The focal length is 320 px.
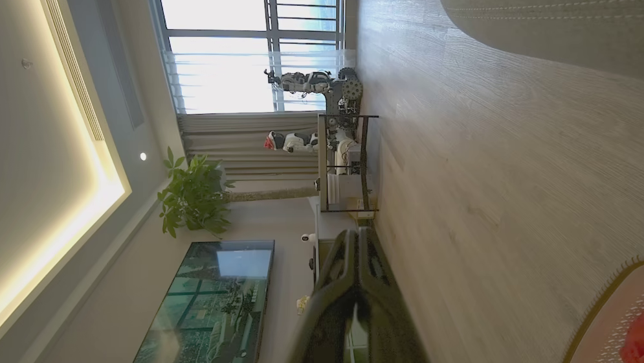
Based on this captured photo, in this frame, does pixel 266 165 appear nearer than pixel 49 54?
No

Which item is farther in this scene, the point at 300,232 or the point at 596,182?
the point at 300,232

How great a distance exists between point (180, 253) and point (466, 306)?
9.827 ft

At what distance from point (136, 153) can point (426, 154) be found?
3.635 metres

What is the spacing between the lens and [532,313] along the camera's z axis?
697 mm

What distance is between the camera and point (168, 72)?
3940mm

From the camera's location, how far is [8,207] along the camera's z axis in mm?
2604

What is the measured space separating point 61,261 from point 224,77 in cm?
243.5

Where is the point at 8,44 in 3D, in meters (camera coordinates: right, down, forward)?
(-2.384, -1.042, 2.578)

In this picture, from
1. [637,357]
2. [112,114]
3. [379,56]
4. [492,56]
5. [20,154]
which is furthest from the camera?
[112,114]

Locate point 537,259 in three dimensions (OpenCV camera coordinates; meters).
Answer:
(0.486, 0.177, 0.678)

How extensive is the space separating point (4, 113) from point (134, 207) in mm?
1543

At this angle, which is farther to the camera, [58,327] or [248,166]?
[248,166]

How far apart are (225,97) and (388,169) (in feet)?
8.670

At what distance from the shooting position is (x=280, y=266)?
2.963 metres

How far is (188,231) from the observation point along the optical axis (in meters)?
3.594

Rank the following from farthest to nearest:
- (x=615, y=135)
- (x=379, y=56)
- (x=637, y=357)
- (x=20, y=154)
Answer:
(x=20, y=154)
(x=379, y=56)
(x=615, y=135)
(x=637, y=357)

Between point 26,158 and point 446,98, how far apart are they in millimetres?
3247

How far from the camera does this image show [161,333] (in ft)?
8.417

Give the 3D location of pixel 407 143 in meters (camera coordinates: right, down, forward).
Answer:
(0.461, -0.204, 1.706)

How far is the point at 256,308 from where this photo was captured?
259.5 cm

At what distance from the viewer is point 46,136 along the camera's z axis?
2.930 m

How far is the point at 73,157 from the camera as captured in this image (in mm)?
3200
